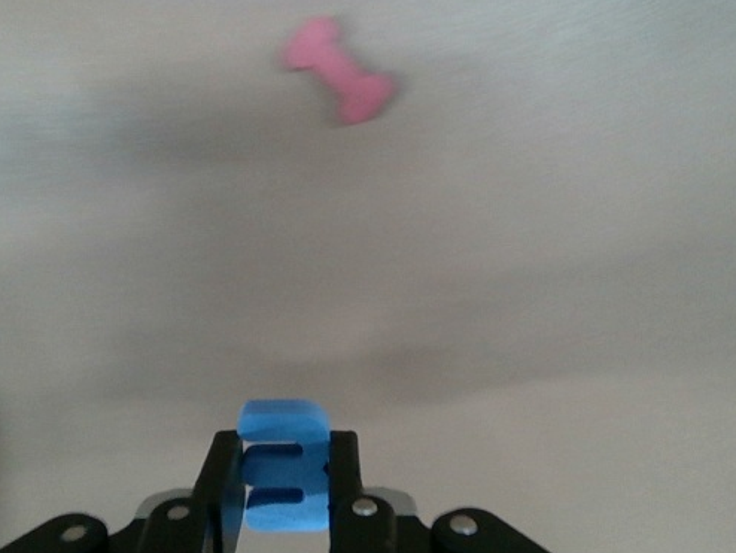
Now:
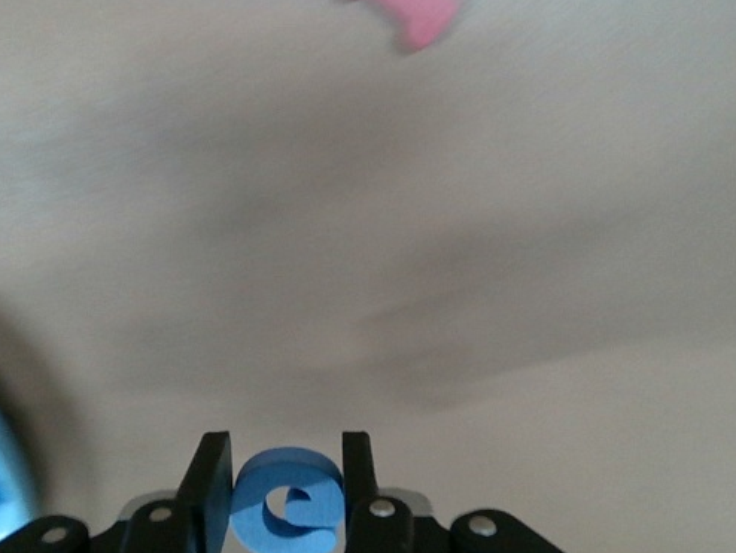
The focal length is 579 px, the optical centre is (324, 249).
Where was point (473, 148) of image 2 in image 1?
[392, 216]
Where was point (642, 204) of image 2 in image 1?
[537, 284]
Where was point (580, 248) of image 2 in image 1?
[480, 316]
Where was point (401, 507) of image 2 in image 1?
on the gripper
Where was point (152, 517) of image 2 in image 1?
on the gripper
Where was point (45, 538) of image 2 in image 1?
on the gripper
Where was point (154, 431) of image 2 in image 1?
[67, 446]
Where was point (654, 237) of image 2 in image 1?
[545, 314]
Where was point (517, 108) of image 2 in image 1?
[435, 186]
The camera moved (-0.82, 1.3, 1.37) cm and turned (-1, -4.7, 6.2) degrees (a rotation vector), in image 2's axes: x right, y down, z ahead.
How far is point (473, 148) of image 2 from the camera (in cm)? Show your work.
In image 1: (392, 216)
Lens distortion: small
With the camera's turn undone = (392, 216) rotated by (1, 4.7, -6.2) degrees = (436, 196)
Shift in y = 196 − 148 = 48 px
Pixels from centre = 196 − 249 = -53 px
Depth = (focal length × move down − pixels from centre × move ahead) ÷ shift = (579 × 1.3 − (-53) × 1.37) ÷ 48 = (752.7 − (-72.61)) ÷ 48 = 825.31 ÷ 48 = 17.2 cm
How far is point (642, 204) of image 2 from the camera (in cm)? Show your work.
In image 1: (537, 284)
Lens distortion: small
With the camera's turn undone = (537, 284) rotated by (1, 4.7, -6.2) degrees = (595, 248)
Shift in x = 595 − 642 = -47 px
Pixels from centre = 595 − 324 = 271 px
Depth = (focal length × move right − pixels from centre × move ahead) ÷ shift = (579 × (-0.82) − 271 × 1.37) ÷ (-47) = (-474.78 − 371.27) ÷ (-47) = -846.05 ÷ (-47) = 18.0 cm
